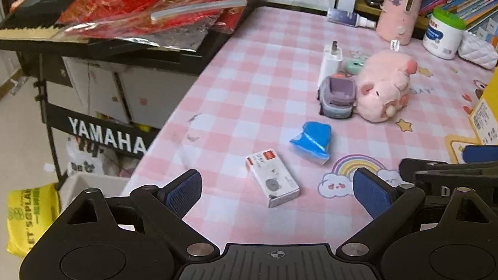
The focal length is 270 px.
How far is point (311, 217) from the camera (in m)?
0.23
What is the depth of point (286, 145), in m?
0.30
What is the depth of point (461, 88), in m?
0.45
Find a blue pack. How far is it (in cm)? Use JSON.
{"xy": [312, 141], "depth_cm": 27.1}
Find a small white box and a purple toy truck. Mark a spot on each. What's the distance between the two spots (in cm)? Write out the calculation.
Small white box: pixel (273, 178), depth ≈ 24.2 cm
Purple toy truck: pixel (337, 96), depth ≈ 31.5 cm
Offset across the image ≈ 11.0 cm
Depth offset = 31.5 − 24.2 = 7.3 cm
Total distance = √(offset across the image² + depth offset²) = √(11.0² + 7.3²) = 13.2 cm
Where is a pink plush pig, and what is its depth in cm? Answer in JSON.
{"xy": [386, 86], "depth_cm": 31.6}
